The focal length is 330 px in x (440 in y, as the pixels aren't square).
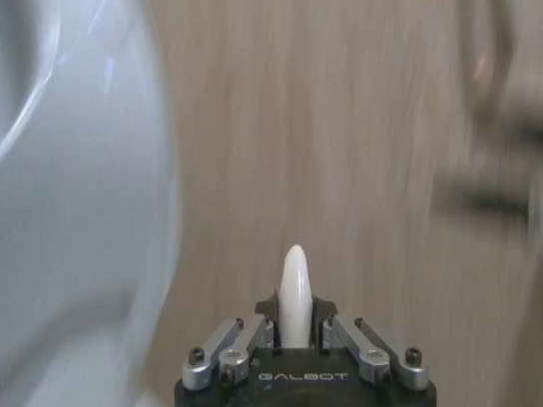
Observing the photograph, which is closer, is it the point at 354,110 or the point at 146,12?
the point at 354,110

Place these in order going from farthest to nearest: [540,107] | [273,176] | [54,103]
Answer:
[273,176], [540,107], [54,103]

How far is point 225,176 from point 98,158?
363 millimetres

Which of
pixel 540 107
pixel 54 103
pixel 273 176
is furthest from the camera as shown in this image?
pixel 273 176

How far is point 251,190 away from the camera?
0.524 metres

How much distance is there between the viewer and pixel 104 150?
185 millimetres

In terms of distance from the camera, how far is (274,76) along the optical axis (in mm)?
512

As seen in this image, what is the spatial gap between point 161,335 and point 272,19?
0.450 metres

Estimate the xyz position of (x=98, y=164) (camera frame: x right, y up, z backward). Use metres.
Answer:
(-0.098, 0.017, -0.184)

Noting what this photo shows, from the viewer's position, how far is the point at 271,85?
1.686 ft

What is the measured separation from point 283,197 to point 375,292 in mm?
171

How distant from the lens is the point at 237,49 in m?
0.541

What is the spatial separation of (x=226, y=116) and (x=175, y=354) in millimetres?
324

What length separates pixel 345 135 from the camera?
46.4cm

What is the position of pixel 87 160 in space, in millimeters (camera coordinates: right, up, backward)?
(-103, 18, -183)

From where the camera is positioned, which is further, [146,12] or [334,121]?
[146,12]

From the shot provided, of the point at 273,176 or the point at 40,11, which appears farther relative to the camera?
the point at 273,176

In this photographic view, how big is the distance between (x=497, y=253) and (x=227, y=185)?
0.393 meters

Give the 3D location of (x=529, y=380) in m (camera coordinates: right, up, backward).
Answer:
(0.305, -0.157, -0.365)

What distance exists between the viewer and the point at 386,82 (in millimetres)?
443

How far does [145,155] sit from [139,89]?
34mm

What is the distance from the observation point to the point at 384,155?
0.441 meters

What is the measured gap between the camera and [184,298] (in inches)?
22.34
